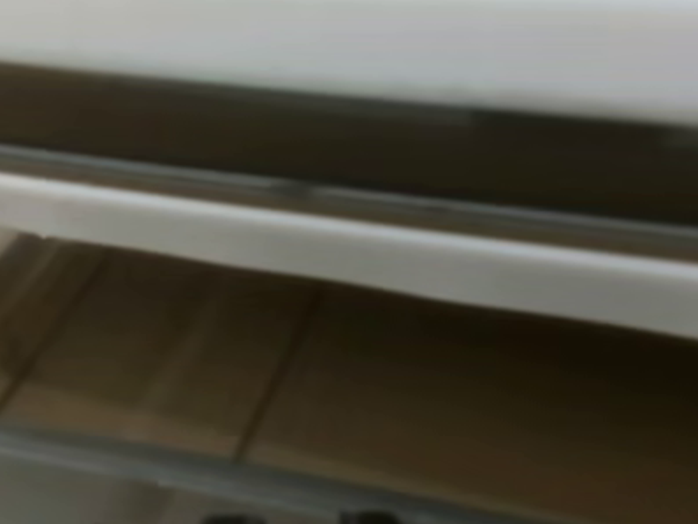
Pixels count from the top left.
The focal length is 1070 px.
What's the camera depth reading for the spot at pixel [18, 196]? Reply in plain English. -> It's about 17.2 cm away.
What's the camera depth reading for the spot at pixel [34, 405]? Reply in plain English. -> It's about 26.0 cm away.
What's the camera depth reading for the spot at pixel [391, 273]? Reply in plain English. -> It's about 15.7 cm away.
